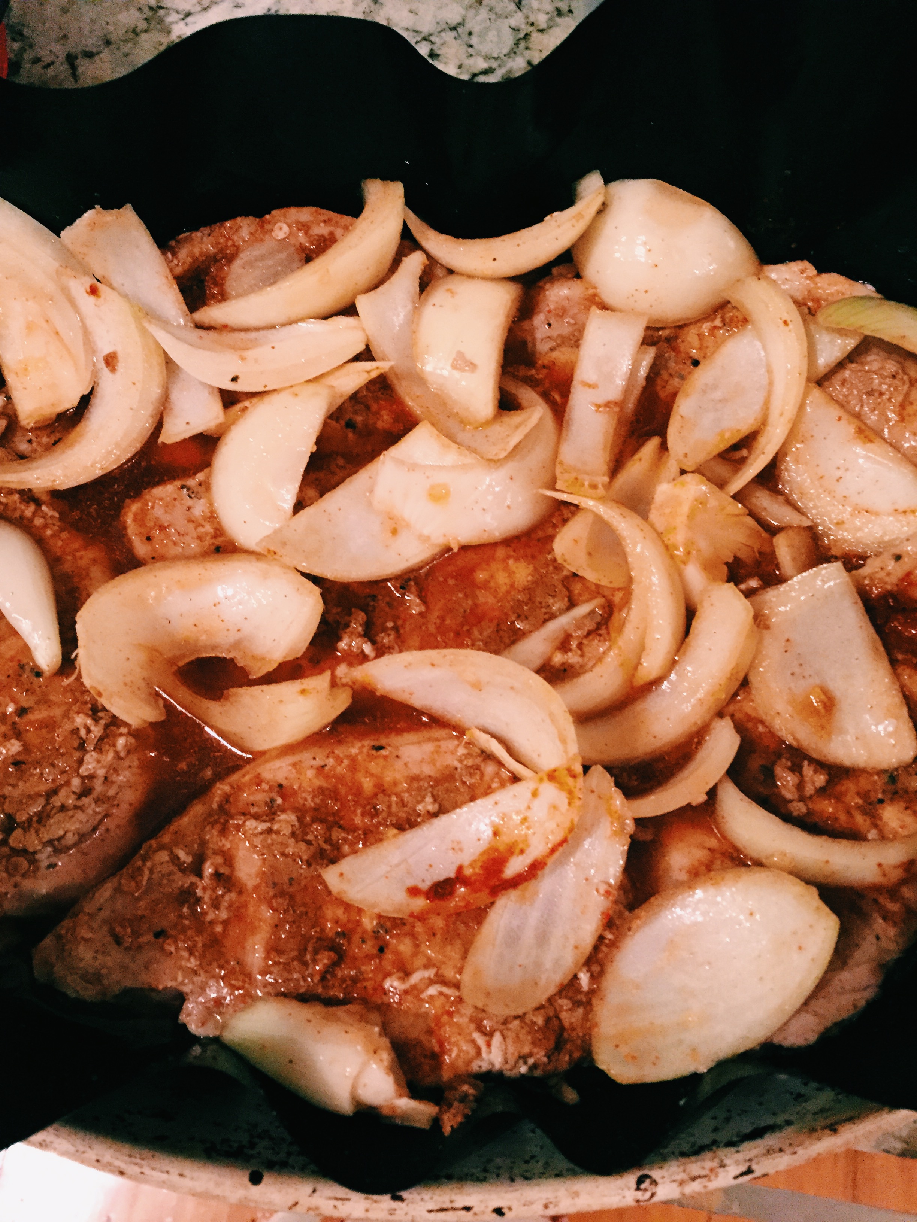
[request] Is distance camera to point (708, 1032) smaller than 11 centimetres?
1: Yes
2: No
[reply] 2
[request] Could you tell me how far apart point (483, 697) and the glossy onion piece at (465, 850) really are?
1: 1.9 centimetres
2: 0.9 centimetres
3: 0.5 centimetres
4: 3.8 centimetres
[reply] 4
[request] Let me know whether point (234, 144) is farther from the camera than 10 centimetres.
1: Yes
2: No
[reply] 1
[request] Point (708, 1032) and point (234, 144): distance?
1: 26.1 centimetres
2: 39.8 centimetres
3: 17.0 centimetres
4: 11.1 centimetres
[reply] 1
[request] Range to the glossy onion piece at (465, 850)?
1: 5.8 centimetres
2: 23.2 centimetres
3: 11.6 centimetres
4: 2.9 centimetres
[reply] 2
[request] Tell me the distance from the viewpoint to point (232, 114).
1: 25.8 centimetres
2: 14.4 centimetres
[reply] 1
